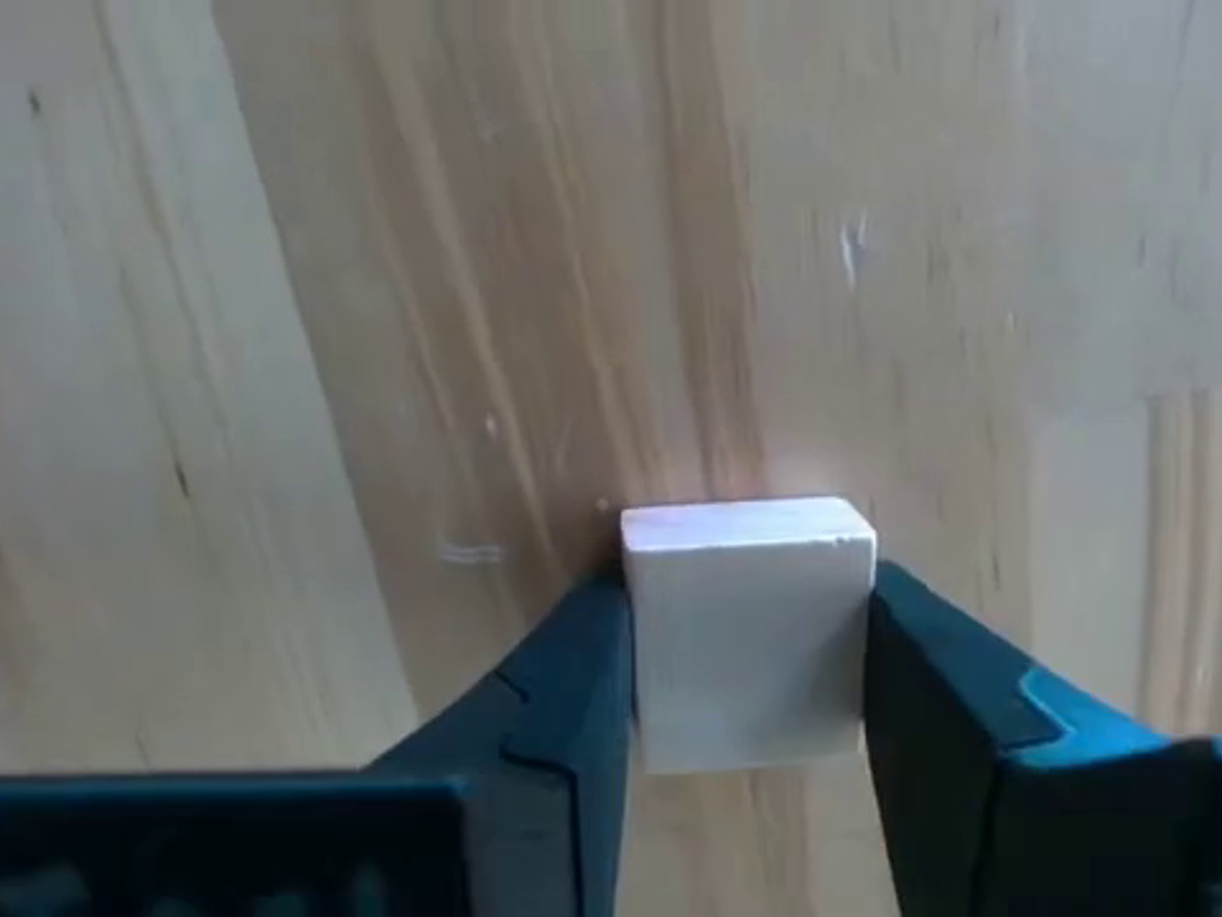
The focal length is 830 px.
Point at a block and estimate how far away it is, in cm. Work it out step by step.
Location: (747, 571)
Opposite edges: (746, 504), (762, 765)
Size in the image = sqrt((762 - 746)**2 + (765 - 504)**2) = 261 px
Physical size ~ 3.2 cm
Distance = focal length * physical size / size in the image = 830 * 3.2 / 261 = 10.2 cm
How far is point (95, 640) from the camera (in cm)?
10.3
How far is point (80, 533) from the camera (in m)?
0.099
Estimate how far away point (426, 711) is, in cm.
11.0
